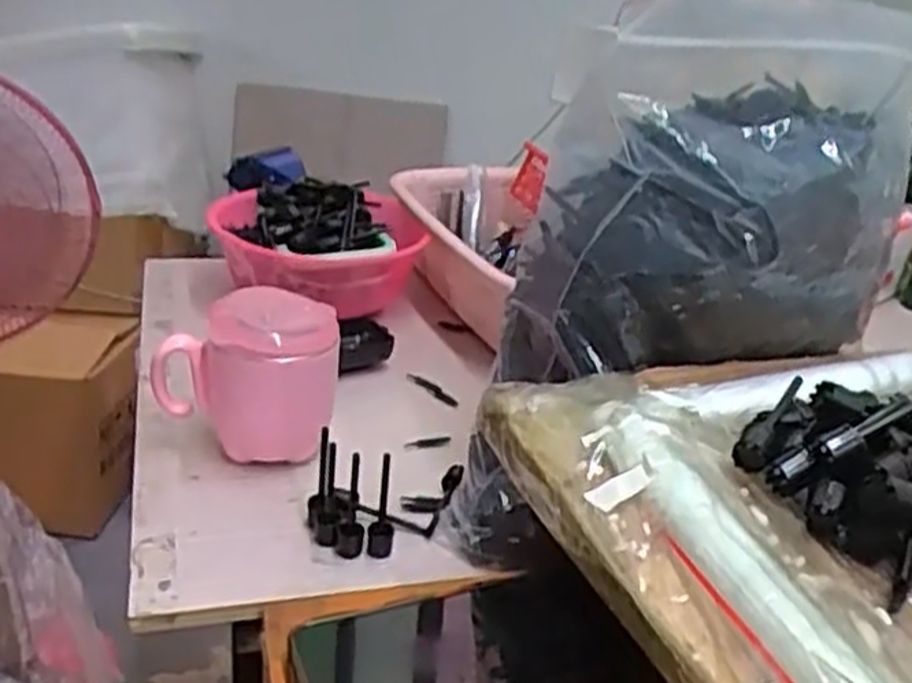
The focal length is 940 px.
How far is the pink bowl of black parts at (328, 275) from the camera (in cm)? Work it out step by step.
Endpoints: (209, 231), (429, 237)
Real size ≈ 19.2 cm
Size in pixels = √((429 − 209)² + (237 − 231)²) = 220 px
Depth = focal length × real size / size in pixels = 940 × 19.2 / 220 = 82.0 cm
